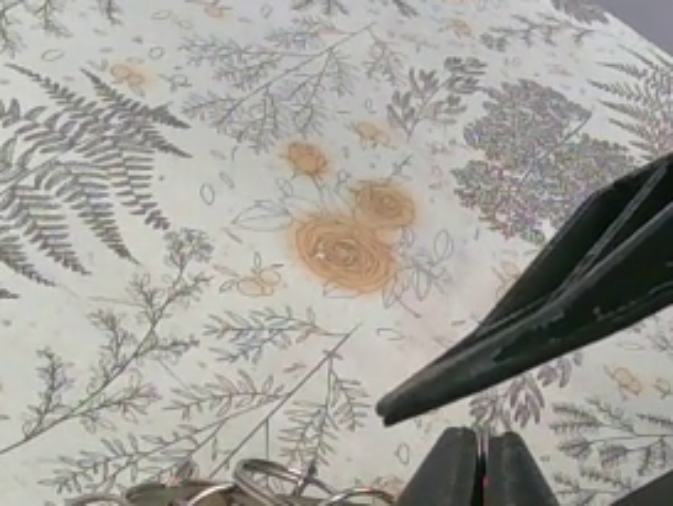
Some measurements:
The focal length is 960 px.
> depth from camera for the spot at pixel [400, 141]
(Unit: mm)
459 millimeters
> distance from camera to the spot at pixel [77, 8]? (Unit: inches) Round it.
18 inches
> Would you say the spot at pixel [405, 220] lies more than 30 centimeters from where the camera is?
yes
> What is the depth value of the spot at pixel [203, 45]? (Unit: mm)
461 millimeters
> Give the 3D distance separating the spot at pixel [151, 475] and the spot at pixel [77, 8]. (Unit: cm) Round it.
24 centimeters
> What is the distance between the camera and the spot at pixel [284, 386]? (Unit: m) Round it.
0.33 meters
